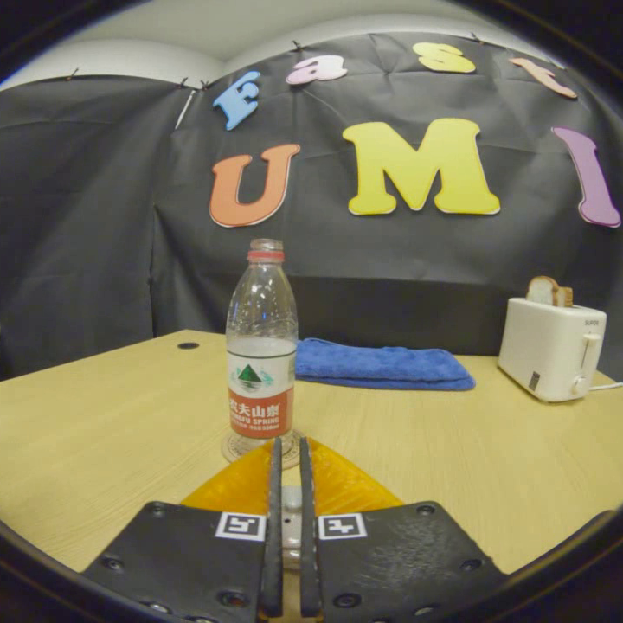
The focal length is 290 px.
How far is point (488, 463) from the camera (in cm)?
21.0
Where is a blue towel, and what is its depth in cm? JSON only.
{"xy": [385, 369], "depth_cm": 45.6}
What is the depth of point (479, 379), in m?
0.427
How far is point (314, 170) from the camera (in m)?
0.638
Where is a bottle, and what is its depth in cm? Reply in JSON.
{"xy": [262, 323], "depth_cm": 22.6}
